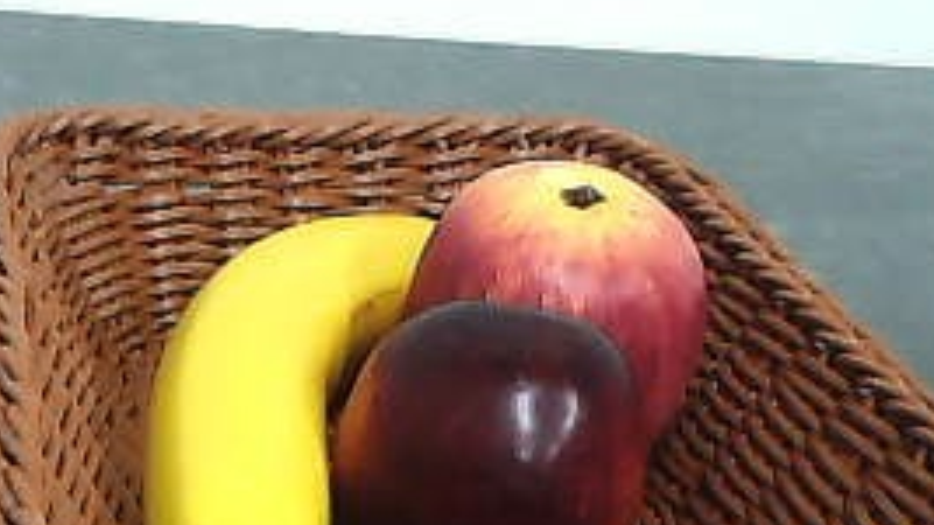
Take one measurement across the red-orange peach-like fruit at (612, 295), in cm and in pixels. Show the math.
True size ≈ 6.4 cm
Opposite edges: (447, 211), (702, 342)
Size in pixels = √((702 - 447)² + (342 - 211)²) = 287 px
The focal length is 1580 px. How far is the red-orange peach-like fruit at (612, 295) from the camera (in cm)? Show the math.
Distance from the camera = focal length · true size / size in pixels = 1580 · 6.4 / 287 = 35.2 cm
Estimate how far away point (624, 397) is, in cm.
31.6
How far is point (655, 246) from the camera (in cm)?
35.3
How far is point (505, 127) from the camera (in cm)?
43.6
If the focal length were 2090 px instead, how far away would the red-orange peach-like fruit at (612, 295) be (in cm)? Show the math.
Distance from the camera = focal length · true size / size in pixels = 2090 · 6.4 / 287 = 46.6 cm
